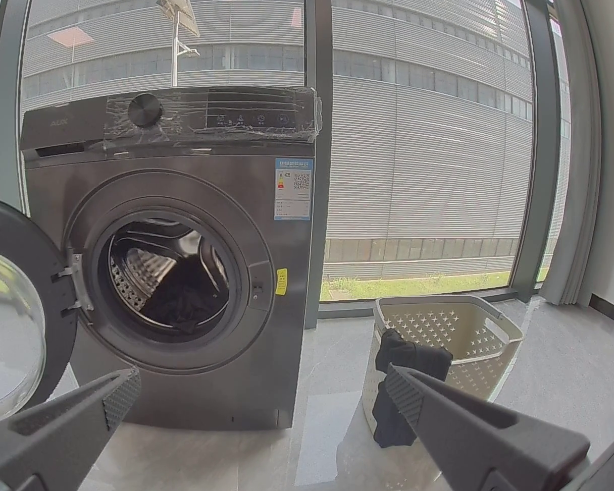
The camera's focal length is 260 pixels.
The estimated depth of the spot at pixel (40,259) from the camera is 0.320 m.
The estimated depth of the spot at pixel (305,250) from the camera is 0.498 m.
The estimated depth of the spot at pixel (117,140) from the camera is 0.357 m.
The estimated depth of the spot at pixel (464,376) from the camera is 0.567 m.
